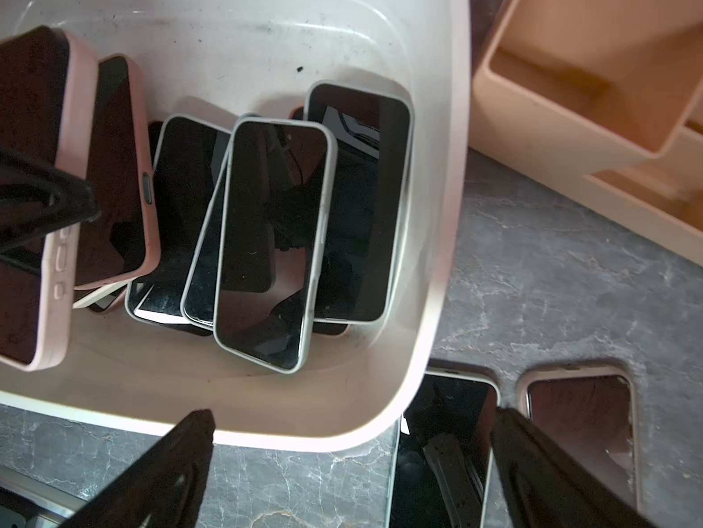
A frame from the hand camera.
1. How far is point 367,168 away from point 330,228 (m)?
0.046 metres
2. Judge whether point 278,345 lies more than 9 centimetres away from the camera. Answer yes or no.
yes
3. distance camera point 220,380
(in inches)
8.4 inches
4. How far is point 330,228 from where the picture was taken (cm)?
20.7 centimetres
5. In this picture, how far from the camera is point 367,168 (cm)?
20.5 centimetres
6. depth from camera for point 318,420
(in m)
0.179 metres
